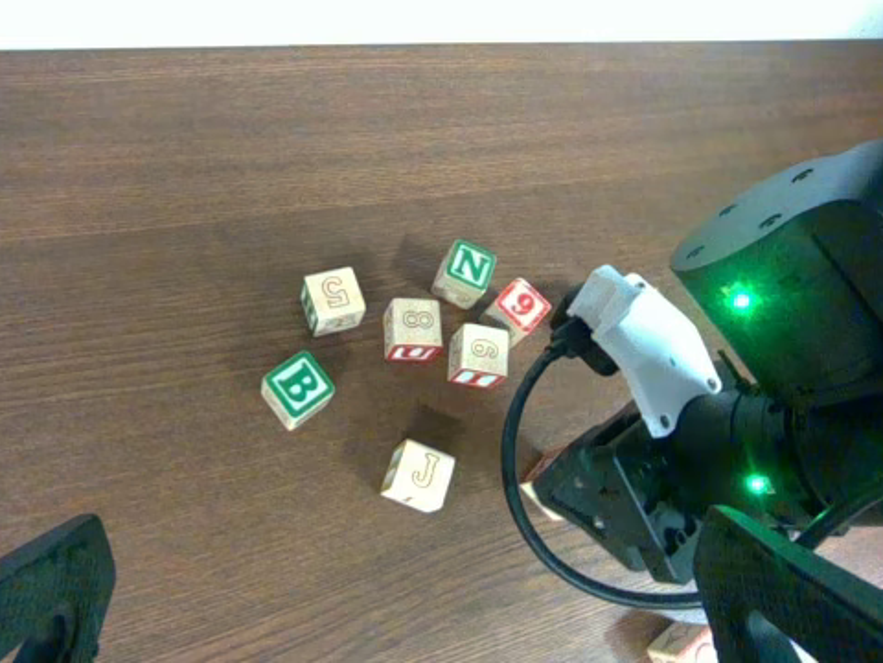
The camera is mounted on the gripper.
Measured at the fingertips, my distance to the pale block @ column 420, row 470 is 24.2cm.
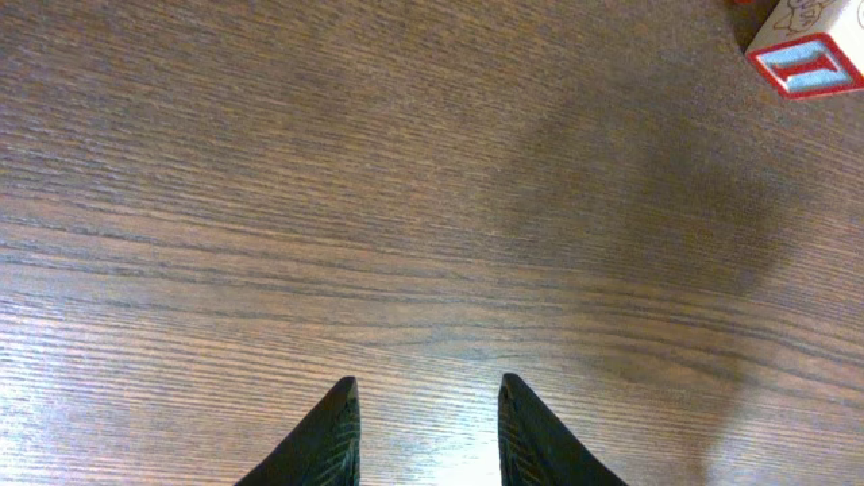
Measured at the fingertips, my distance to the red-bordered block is 18.0cm.
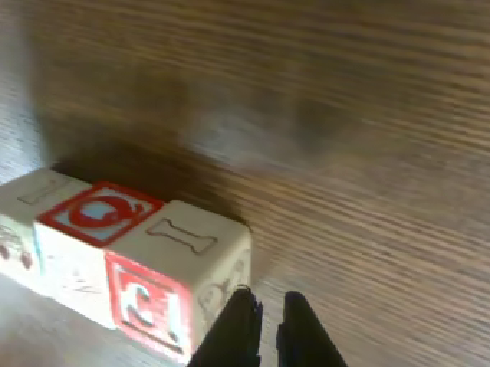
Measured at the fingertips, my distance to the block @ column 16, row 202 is 10.2cm.
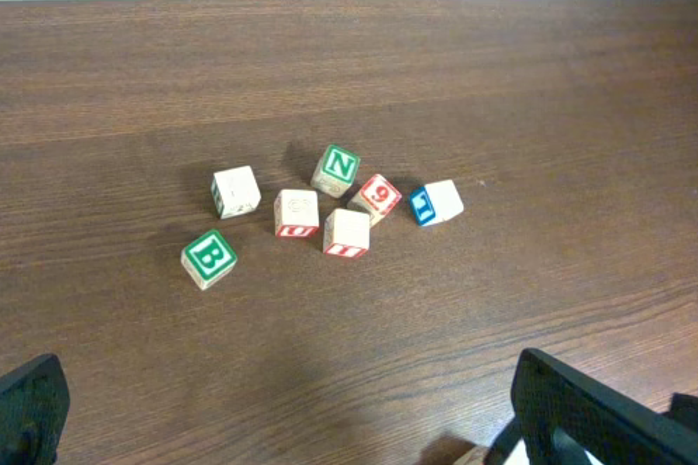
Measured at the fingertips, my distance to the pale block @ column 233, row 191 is 27.2cm.
